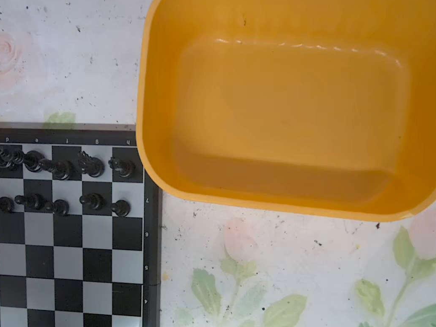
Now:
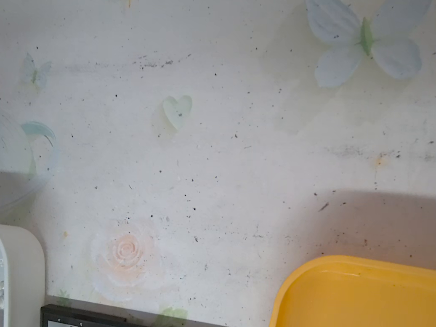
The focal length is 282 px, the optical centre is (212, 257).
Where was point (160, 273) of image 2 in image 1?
[42, 74]
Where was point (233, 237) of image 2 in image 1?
[118, 22]
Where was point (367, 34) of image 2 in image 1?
out of view
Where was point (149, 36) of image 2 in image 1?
out of view
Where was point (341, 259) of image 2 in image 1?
out of view
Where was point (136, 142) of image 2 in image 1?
out of view
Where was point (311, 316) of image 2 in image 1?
[199, 96]
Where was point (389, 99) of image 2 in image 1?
out of view
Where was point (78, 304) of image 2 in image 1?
out of view
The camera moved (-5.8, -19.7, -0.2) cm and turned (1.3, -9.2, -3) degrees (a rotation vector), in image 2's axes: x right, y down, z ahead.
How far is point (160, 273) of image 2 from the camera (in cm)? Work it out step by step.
Same point in image 1: (42, 74)
Lens distortion: small, but non-square pixels can throw off triangulation
Depth by eye ≈ 32.5 cm
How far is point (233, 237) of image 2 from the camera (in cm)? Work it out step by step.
Same point in image 1: (118, 22)
Lens distortion: small, but non-square pixels can throw off triangulation
Depth by eye ≈ 30.1 cm
